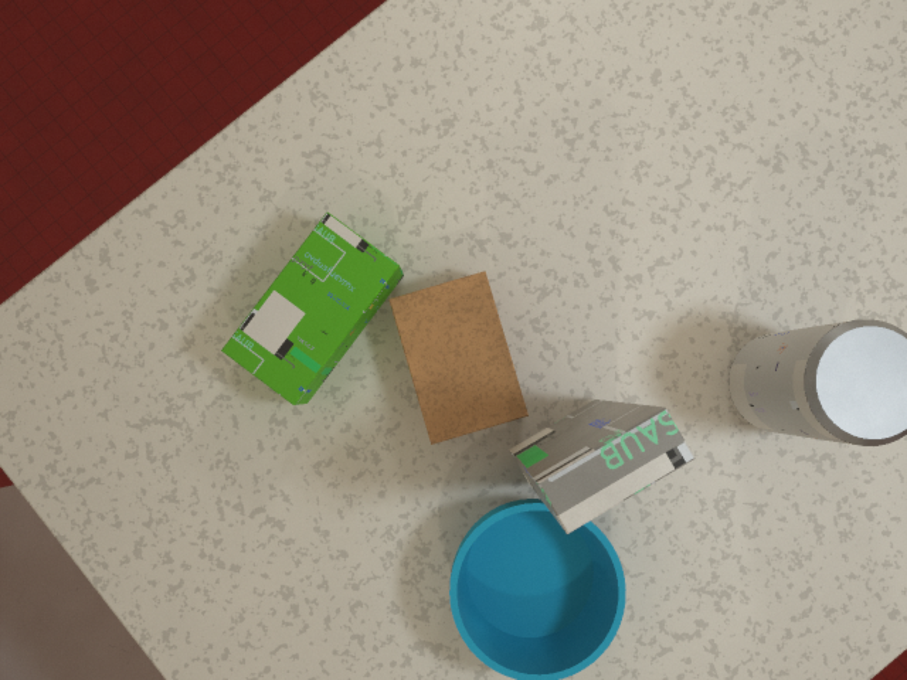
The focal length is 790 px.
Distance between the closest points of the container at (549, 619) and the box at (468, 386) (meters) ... 0.048
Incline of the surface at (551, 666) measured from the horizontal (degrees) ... 87
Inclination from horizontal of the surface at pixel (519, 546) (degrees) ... 0
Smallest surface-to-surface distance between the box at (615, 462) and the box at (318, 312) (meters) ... 0.126
